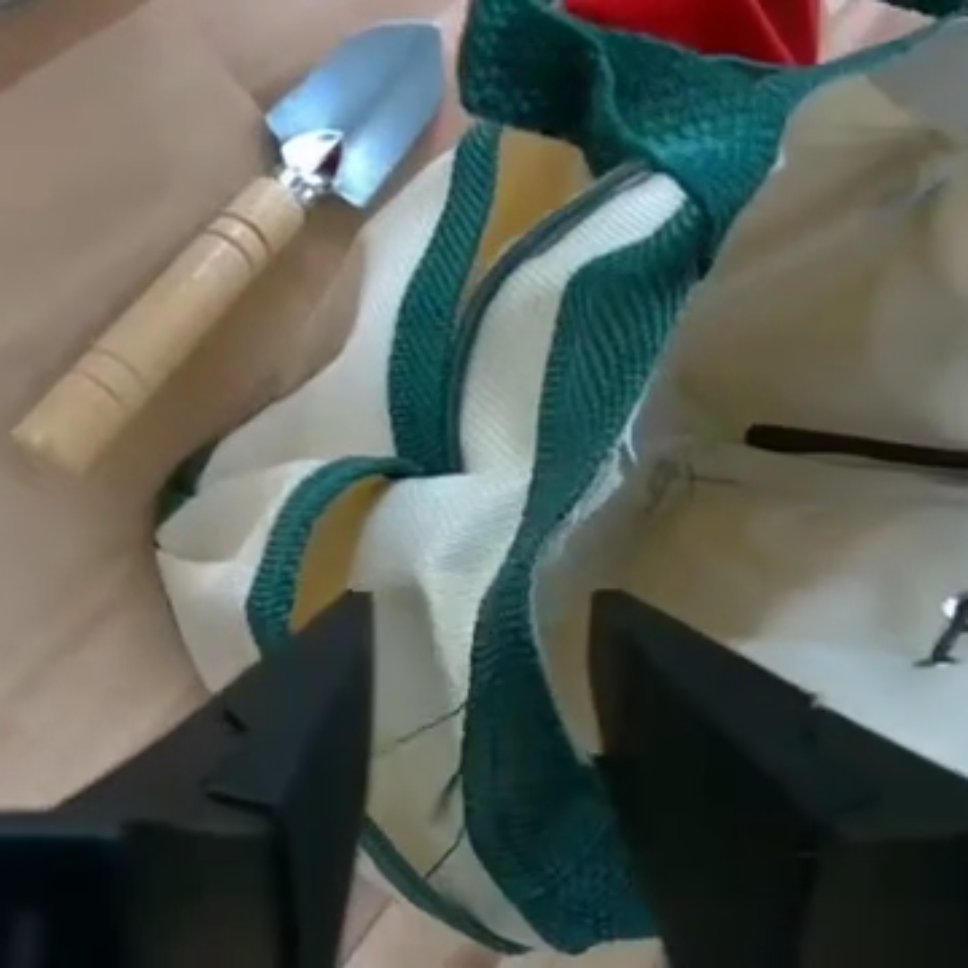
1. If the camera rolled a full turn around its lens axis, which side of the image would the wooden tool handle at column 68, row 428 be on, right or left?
Left
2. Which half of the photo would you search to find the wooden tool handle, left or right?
Left
